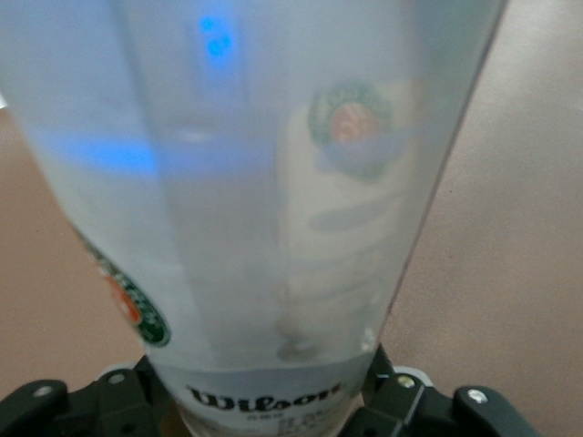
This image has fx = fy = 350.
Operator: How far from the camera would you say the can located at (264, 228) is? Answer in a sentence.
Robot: In camera coordinates, the can located at (264, 228) has a depth of 74 millimetres.
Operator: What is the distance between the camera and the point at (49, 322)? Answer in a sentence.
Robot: The estimated depth of the point at (49, 322) from the camera is 179 millimetres.
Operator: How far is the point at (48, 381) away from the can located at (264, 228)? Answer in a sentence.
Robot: Taking depth into account, the point at (48, 381) and the can located at (264, 228) are 90 millimetres apart.
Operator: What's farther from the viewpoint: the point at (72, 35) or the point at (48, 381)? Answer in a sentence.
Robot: For the point at (72, 35) versus the point at (48, 381), the deeper object is the point at (48, 381).
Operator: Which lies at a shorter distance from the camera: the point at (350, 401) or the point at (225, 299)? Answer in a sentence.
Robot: For the point at (350, 401) versus the point at (225, 299), closer to the camera is the point at (225, 299).
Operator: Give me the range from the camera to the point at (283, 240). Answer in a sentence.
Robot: The distance between the camera and the point at (283, 240) comes out to 76 millimetres.
